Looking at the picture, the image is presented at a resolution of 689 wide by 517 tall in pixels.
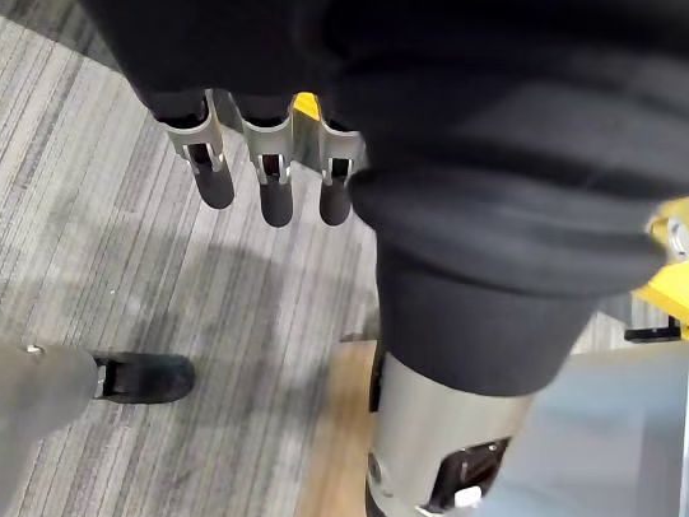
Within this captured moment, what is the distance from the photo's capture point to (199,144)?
14.1 cm

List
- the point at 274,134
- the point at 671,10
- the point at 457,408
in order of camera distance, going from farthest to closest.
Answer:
the point at 274,134 → the point at 457,408 → the point at 671,10

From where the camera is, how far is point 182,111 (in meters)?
0.115

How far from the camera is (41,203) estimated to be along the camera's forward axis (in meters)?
0.528

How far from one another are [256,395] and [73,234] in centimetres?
34.3

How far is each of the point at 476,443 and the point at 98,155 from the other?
0.651 metres

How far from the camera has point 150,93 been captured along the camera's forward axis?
9.7 centimetres

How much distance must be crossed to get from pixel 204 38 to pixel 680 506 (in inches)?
12.42

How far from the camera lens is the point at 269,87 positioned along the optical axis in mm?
76

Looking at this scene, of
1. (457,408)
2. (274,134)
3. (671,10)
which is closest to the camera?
(671,10)

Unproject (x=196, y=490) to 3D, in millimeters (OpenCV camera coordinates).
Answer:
(-209, 327, 530)

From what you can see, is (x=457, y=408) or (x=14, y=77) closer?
(x=457, y=408)

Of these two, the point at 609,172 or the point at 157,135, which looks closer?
the point at 609,172

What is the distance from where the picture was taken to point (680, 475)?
215mm

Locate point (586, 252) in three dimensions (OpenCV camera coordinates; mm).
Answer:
(34, -1, 54)

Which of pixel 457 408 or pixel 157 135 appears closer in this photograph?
pixel 457 408

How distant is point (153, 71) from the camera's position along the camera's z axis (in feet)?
0.255

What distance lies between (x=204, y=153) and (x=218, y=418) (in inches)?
20.20

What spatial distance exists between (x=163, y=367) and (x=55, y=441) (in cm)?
15.0

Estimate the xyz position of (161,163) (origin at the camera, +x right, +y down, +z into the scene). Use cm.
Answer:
(-28.2, -14.4, 60.0)

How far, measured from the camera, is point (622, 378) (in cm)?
26.7

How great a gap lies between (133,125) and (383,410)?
65.1 cm

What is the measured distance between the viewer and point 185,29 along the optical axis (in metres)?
0.066
